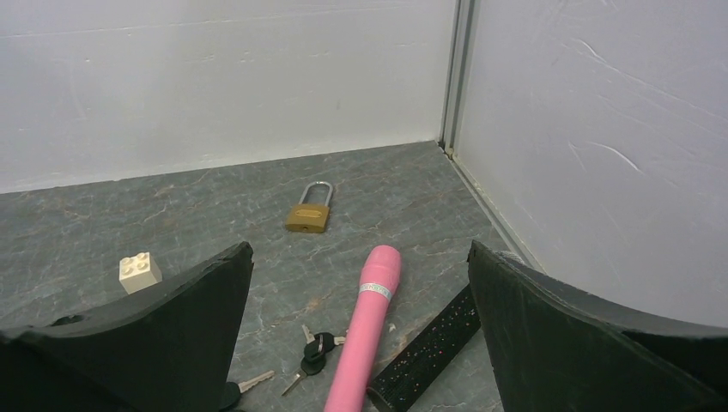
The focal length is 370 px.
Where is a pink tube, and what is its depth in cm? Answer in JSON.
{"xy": [365, 330], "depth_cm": 37.0}
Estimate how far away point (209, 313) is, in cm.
10.9
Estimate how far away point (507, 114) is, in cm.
54.5
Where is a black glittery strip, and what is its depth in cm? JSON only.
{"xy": [429, 343], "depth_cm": 35.4}
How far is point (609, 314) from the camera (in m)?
0.07
